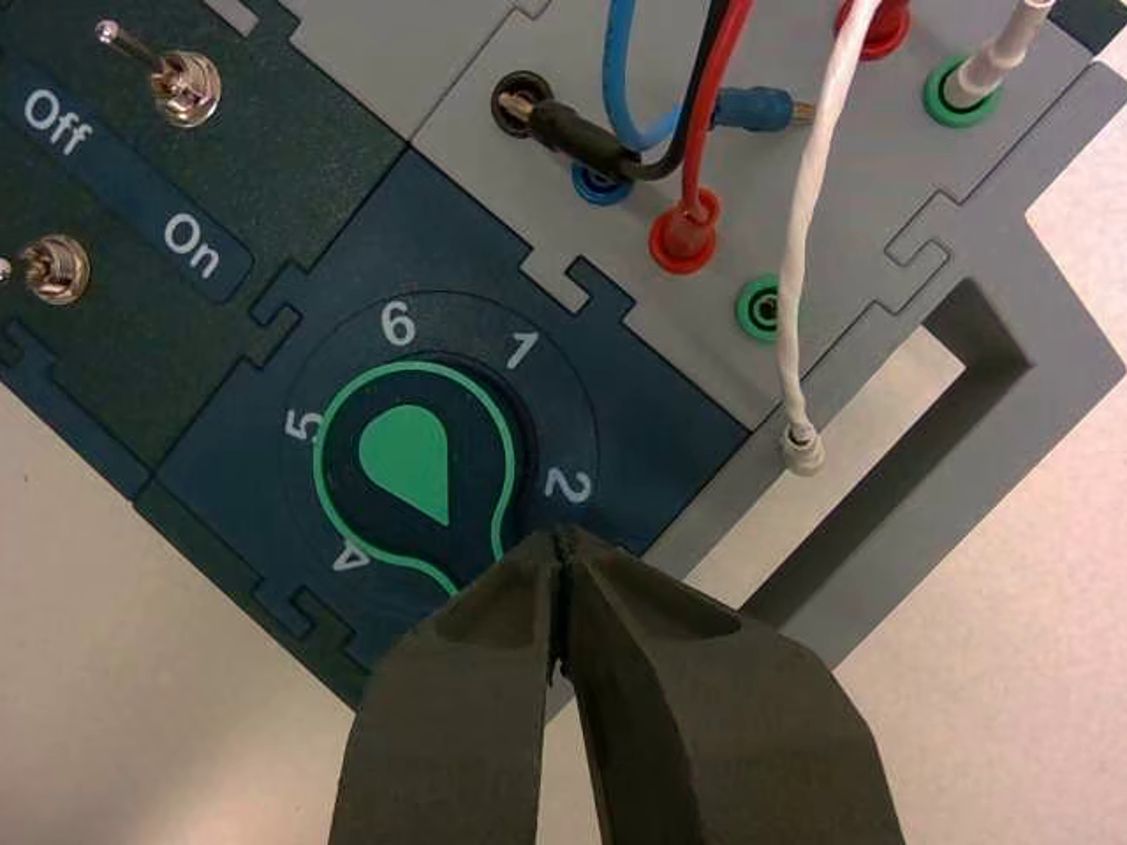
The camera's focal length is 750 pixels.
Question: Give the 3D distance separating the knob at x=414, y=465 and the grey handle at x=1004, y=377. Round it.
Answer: ~12 cm

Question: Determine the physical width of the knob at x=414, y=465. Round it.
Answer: ~4 cm

